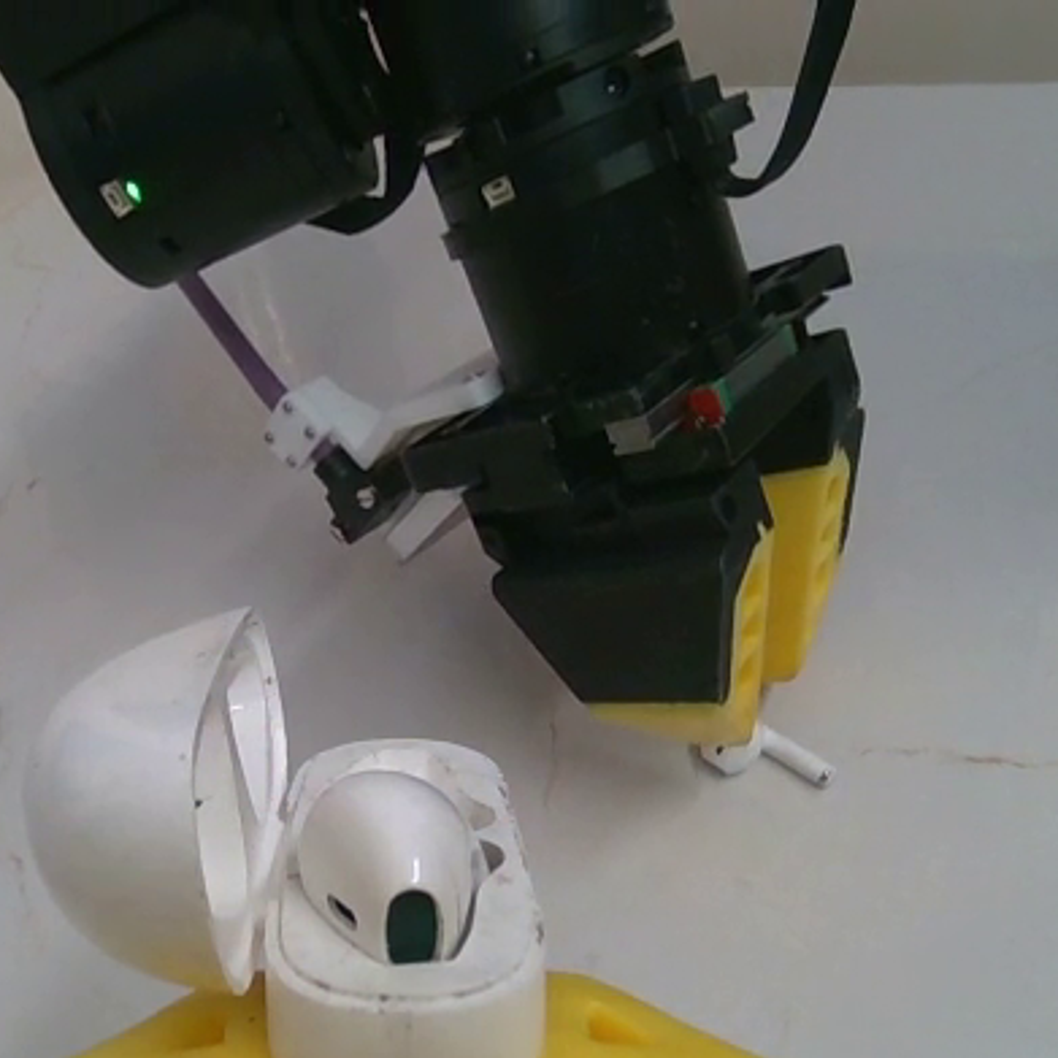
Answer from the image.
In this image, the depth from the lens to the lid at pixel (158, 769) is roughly 0.076 metres.
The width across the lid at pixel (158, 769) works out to 0.019 metres.
